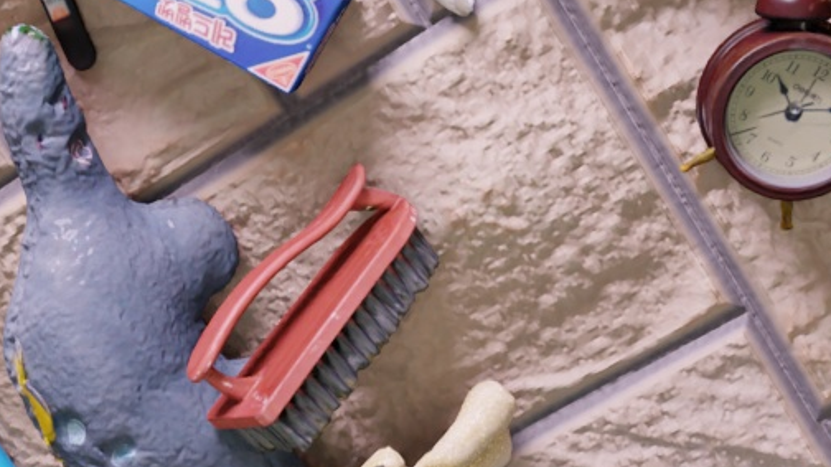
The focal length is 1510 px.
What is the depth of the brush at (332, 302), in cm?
72.9
